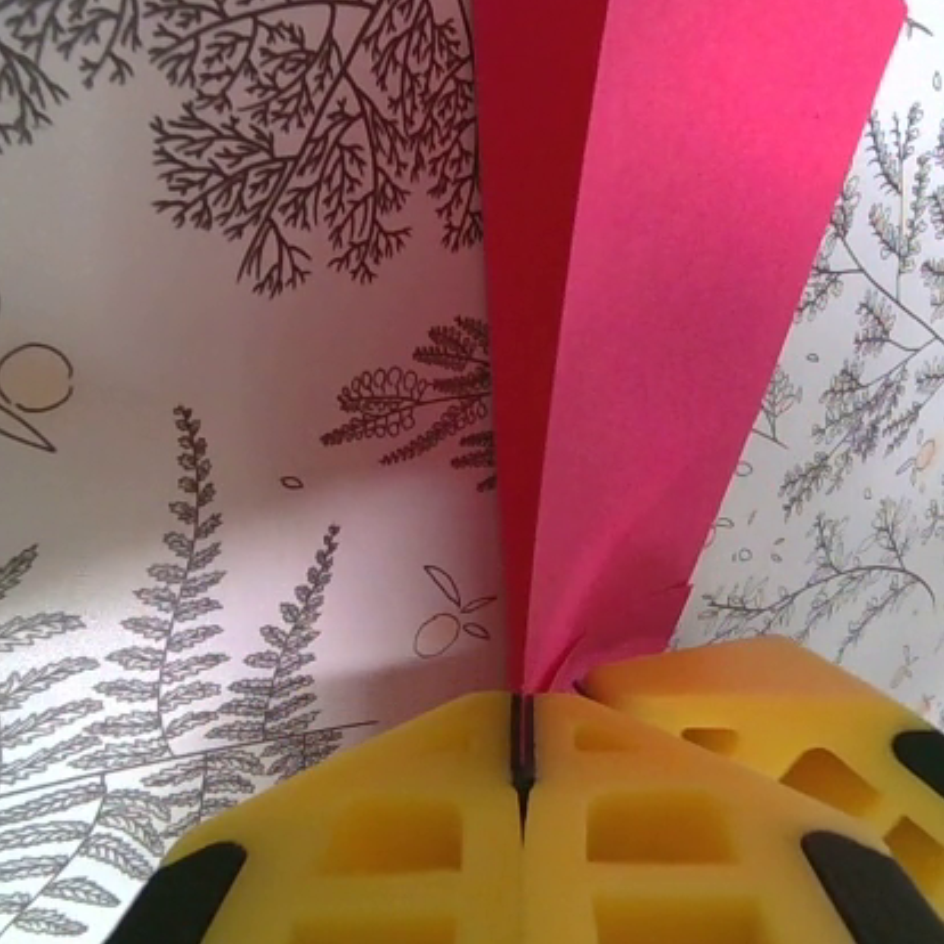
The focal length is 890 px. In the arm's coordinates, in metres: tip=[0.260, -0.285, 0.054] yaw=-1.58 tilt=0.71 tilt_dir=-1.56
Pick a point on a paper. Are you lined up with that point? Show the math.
Paper: pixel (753, 28)
Spot straight below the gripper: (328, 572)
Offset right in the image: about 0.075 m
Offset up in the image: about 0.066 m
Image right, in the arm's axes = (cos(yaw), sin(yaw)) = (cos(-1.58), sin(-1.58)) = (-0.009, -1.000)
Image up, in the arm's axes = (-sin(yaw), cos(yaw)) = (1.000, -0.009)
Move = offset right * image right + offset up * image up = 0.075 * (-0.009, -1.000) + 0.066 * (1.000, -0.009) = (0.065, -0.076) m
Goal = tip + move = (0.260, -0.285) + (0.065, -0.076) = (0.325, -0.361) m
Length of the move = sqrt(0.065^2 + (-0.076)^2) = 0.100 m
Lined up (within 0.02 m)? 0.100 >= 0.02, so no
